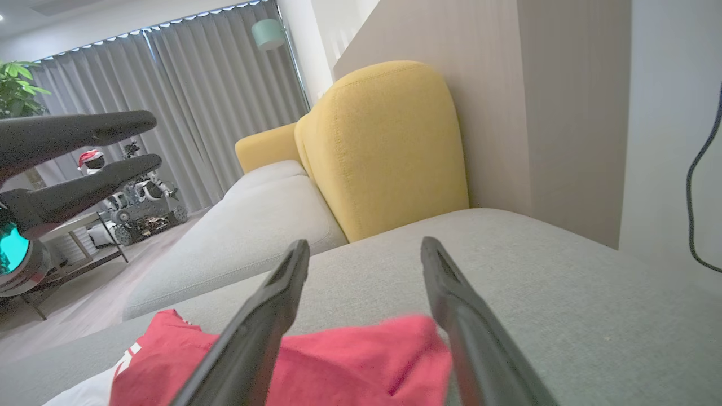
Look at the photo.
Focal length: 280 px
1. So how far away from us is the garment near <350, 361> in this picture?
0.221 meters
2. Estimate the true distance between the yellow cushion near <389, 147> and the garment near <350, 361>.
0.456 meters
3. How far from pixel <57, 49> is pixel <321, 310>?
4.466 meters
